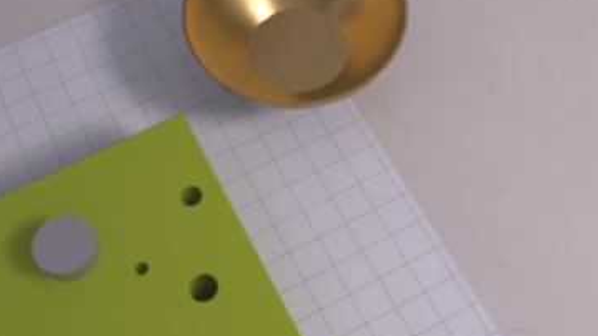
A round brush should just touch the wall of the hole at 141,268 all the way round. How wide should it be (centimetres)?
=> 0.4 centimetres.
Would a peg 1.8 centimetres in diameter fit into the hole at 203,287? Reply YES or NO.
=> NO.
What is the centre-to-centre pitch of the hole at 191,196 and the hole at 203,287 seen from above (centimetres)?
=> 3.0 centimetres.
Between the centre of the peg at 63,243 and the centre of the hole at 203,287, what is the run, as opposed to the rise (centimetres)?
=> 4.3 centimetres.
